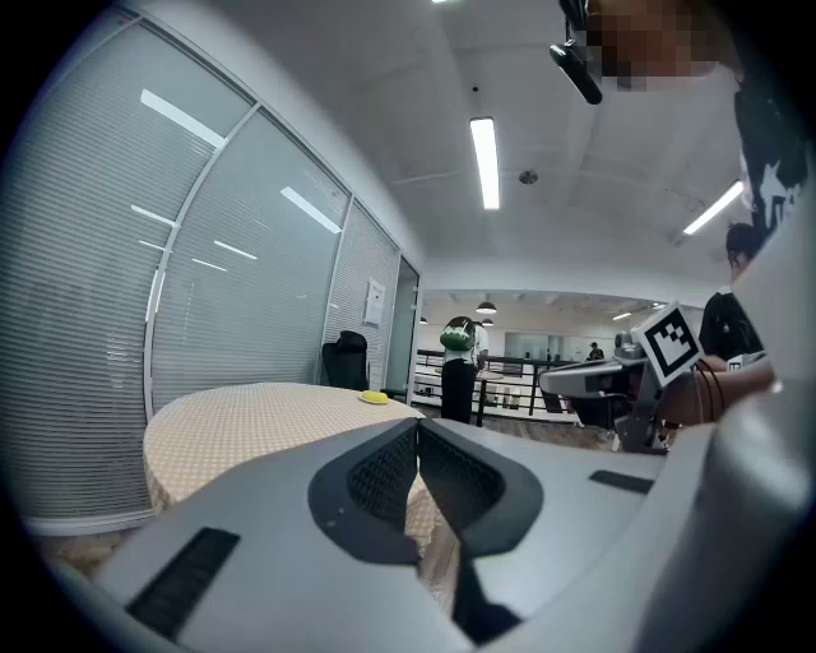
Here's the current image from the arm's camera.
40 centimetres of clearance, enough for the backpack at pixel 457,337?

yes

